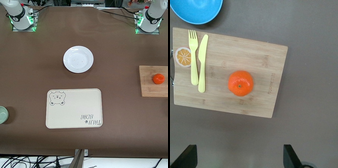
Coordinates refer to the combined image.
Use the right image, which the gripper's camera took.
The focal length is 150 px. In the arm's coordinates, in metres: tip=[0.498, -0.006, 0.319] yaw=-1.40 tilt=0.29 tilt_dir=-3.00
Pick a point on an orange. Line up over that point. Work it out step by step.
Orange: pixel (240, 83)
Where the gripper would land: (246, 80)
Offset right in the picture ≈ -0.016 m
Offset up in the picture ≈ -0.004 m
Picture right, in the arm's axes = (cos(yaw), sin(yaw)) = (cos(-1.40), sin(-1.40)) = (0.170, -0.985)
Picture up, in the arm's axes = (-sin(yaw), cos(yaw)) = (0.985, 0.170)
Move = offset right * picture right + offset up * picture up = -0.016 * (0.170, -0.985) + (-0.004) * (0.985, 0.170) = (-0.007, 0.015) m
Target = tip + move = (0.498, -0.006) + (-0.007, 0.015) = (0.491, 0.009) m
Length of the move = sqrt((-0.007)^2 + 0.015^2) = 0.017 m
Lined up to begin with (within 0.02 m)? 0.017 < 0.02, so yes
